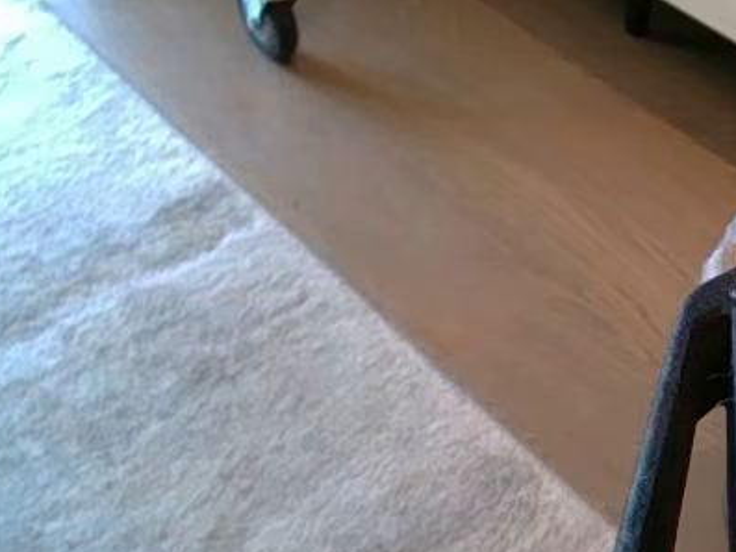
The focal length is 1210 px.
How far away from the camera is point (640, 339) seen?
1.119 metres

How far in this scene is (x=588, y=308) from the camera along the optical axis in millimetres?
1155

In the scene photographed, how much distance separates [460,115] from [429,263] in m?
0.248

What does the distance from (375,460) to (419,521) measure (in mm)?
76

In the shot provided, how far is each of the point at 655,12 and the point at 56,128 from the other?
2.377ft

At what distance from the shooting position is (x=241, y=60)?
4.976 feet

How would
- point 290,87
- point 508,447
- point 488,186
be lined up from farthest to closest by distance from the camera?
point 290,87, point 488,186, point 508,447

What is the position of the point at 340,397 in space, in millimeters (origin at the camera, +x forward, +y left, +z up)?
(1098, 21, -109)

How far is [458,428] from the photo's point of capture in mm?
1055

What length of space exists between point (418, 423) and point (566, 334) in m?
0.174

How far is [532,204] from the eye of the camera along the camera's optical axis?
1274 millimetres

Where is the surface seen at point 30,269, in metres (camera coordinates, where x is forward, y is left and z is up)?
(1.261, 0.310, 0.001)

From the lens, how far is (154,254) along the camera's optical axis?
4.136 ft

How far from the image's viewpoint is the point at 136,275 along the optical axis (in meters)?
1.240

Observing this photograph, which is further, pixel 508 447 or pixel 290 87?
pixel 290 87

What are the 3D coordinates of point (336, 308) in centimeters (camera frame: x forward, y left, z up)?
(118.1, 2.5, -3.3)

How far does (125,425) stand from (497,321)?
1.111ft

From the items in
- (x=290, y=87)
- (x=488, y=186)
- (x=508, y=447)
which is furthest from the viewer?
(x=290, y=87)

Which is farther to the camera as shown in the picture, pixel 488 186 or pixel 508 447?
pixel 488 186

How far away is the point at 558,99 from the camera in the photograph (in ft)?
4.633

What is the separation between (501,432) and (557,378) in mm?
84

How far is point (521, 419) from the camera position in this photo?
105.9cm

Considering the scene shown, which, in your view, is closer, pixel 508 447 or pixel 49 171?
pixel 508 447
